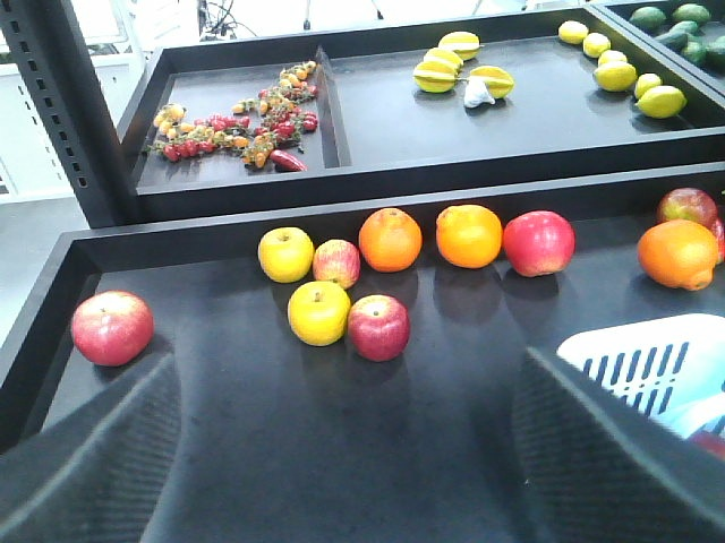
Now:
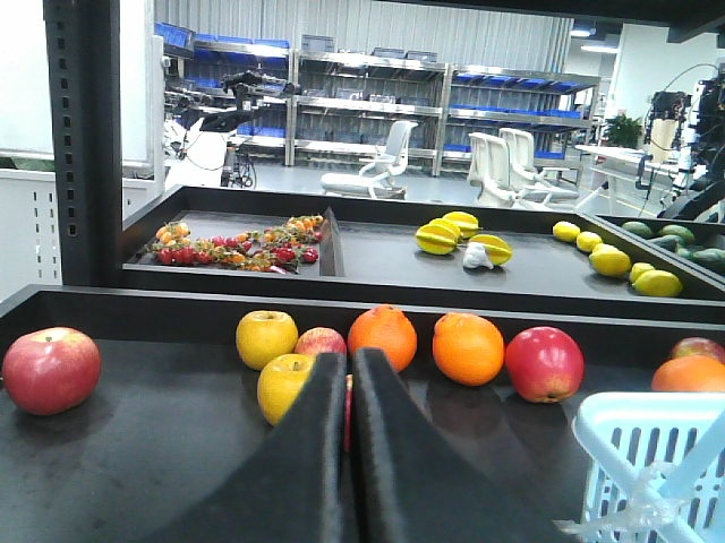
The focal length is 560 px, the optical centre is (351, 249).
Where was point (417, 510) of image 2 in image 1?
on the gripper
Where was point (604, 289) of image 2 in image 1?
[606, 110]
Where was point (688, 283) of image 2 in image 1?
[691, 97]
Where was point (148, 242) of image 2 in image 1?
[149, 133]
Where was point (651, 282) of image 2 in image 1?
[655, 101]
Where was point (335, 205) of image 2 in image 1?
[326, 42]
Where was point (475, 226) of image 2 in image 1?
[475, 45]
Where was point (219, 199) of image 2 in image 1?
[204, 58]
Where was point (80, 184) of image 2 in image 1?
[76, 140]
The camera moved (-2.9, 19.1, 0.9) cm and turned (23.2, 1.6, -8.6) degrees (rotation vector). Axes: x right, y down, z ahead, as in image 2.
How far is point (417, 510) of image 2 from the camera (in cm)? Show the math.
Same point in image 1: it moves with the camera, so can't triangulate
Depth by eye ≈ 6.5 cm
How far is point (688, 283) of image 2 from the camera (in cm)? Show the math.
Same point in image 1: (691, 97)
Lens distortion: small
With the camera's turn undone = (691, 97) rotated by (-23.2, -1.6, 8.6) degrees = (669, 378)
Disparity in y = 378 − 283 = 95 px
Pixels from centre = 378 − 249 = 129 px
Depth = (focal length × move down − pixels from centre × move ahead) / disparity = (560 × 19.1 − 129 × 0.9) / 95 = (10696 − 116.1) / 95 = 10579.9 / 95 = 111.4 cm
